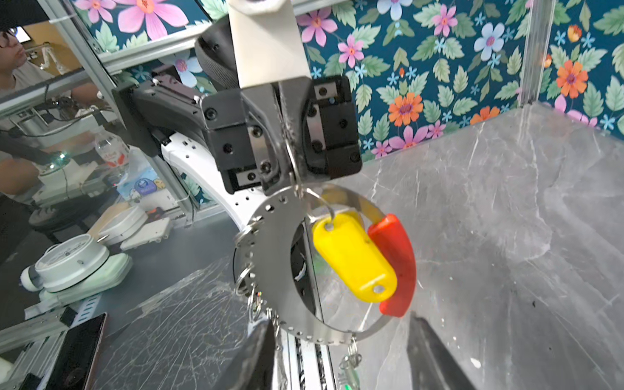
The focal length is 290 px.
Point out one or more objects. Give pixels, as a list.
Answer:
- keyring (265, 240)
- yellow tag (350, 259)
- green-tagged key (350, 382)
- red segment (399, 266)

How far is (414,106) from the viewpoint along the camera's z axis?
76.7 centimetres

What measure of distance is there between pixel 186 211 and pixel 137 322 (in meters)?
0.270

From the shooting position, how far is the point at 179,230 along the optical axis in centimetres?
77.3

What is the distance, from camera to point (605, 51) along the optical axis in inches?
21.43

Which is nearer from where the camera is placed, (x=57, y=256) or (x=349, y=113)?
(x=349, y=113)

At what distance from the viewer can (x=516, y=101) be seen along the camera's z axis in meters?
0.799

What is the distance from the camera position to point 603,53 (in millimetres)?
549

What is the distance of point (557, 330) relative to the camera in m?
0.371

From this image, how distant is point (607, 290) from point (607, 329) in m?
0.060

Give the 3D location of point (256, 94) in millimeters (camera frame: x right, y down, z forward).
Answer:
(-31, -56, 167)

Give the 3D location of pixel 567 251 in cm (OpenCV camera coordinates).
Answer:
(41.5, 8.7, 43.5)

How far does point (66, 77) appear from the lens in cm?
66.4

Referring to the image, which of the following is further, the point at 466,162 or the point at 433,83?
the point at 433,83

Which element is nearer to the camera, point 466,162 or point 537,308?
point 537,308

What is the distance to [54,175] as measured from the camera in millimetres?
1098

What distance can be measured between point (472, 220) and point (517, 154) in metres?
0.228

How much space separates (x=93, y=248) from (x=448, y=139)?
0.869 m
